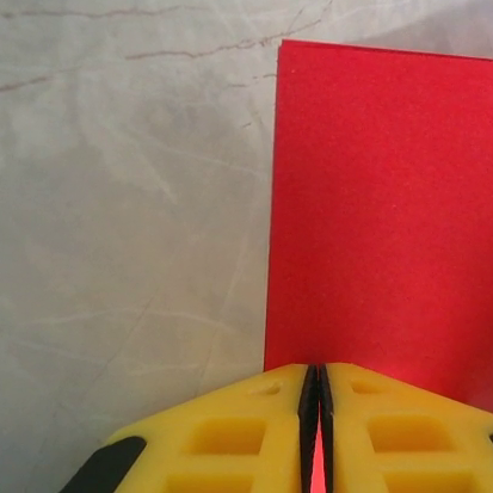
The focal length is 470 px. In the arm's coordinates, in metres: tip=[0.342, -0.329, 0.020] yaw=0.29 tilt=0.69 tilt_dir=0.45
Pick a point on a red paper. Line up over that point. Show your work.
Red paper: at (445, 185)
Where the gripper would land: (310, 381)
Error right in the picture ≈ 0.027 m
Error up in the picture ≈ 0.038 m
Picture right, in the arm's axes = (cos(yaw), sin(yaw)) = (cos(0.29), sin(0.29)) = (0.958, 0.286)
Picture up, in the arm's axes = (-sin(yaw), cos(yaw)) = (-0.286, 0.958)
Move = error right × picture right + error up × picture up = 0.027 × (0.958, 0.286) + 0.038 × (-0.286, 0.958) = (0.015, 0.044) m
Target = tip + move = (0.342, -0.329) + (0.015, 0.044) = (0.357, -0.285) m
Length of the move = √(0.015² + 0.044²) = 0.046 m
Lined up to begin with (within 0.02 m)? 0.046 ≥ 0.02, so no
